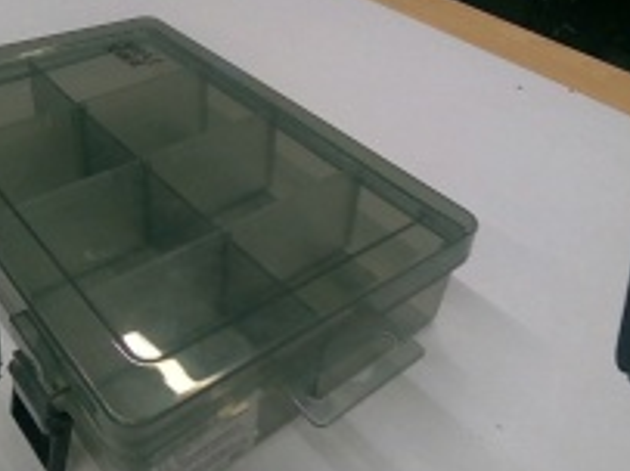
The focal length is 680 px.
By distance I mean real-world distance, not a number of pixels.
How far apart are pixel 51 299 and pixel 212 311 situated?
44mm

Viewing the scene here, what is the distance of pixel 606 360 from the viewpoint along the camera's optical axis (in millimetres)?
251

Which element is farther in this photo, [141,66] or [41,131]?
[141,66]

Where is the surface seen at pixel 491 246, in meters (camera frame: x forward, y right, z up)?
(0.291, 0.073, -0.004)

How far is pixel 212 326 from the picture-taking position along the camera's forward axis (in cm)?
17.7

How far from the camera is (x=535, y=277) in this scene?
0.28 meters

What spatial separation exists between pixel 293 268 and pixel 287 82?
20.3 centimetres

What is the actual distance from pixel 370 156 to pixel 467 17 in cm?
32.5

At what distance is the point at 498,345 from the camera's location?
250 mm

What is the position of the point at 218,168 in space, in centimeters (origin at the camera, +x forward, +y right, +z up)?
(26.8, -3.9, 2.7)

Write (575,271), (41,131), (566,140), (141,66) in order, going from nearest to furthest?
(41,131) < (575,271) < (141,66) < (566,140)

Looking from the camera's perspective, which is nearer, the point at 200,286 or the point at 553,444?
the point at 200,286

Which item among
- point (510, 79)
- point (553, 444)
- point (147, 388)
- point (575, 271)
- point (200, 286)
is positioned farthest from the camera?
point (510, 79)

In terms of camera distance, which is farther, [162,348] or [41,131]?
[41,131]

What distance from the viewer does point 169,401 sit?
6.20 inches

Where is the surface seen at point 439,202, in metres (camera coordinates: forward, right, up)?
(0.230, 0.041, 0.011)

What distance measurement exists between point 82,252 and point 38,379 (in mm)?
74

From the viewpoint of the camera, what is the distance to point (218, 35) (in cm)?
42.2

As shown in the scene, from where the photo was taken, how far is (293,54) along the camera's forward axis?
1.348ft

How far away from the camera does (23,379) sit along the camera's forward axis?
178 mm

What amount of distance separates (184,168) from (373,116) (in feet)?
0.45

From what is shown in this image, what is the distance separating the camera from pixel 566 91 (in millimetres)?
402

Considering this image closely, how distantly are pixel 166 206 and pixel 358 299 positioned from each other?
81 mm
